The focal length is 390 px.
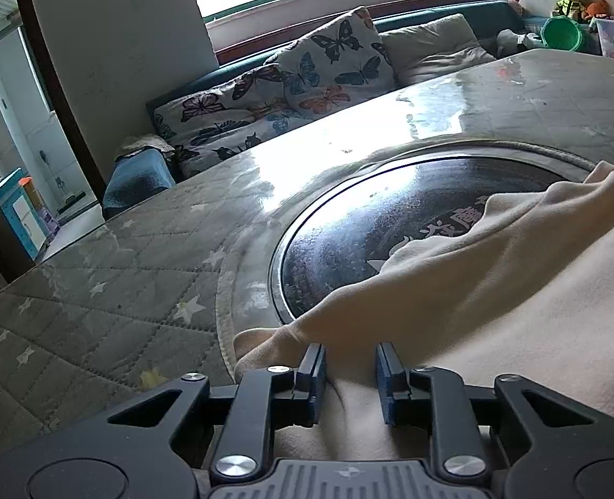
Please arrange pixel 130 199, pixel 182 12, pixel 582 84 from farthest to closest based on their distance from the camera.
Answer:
pixel 182 12
pixel 130 199
pixel 582 84

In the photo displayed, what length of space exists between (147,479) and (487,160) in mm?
335

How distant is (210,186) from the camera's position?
44.9cm

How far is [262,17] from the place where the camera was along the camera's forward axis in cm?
221.7

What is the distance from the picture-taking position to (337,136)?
455mm

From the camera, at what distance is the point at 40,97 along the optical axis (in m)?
3.17

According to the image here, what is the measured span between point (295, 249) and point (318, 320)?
118 mm

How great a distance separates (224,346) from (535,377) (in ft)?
0.55

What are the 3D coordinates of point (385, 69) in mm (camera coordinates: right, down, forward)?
(363, -878, 1742)

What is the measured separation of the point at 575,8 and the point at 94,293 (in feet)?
8.38

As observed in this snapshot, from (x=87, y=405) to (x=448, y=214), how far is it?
0.28 meters

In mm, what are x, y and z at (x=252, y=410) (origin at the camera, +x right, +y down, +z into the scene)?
(-13, 35, 81)

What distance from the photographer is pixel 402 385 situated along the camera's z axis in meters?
0.11

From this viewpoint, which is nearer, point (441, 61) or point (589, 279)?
point (589, 279)

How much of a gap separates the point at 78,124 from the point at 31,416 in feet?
6.10

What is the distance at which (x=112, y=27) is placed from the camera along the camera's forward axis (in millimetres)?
1508

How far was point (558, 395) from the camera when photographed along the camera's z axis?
0.08 m

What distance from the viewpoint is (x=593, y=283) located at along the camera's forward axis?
138mm

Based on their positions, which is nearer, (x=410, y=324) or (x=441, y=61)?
(x=410, y=324)

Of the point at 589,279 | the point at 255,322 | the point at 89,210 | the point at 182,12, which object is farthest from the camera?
the point at 89,210

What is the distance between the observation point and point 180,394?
88 millimetres

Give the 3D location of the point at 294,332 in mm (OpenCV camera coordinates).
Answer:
(-6, 37, 174)
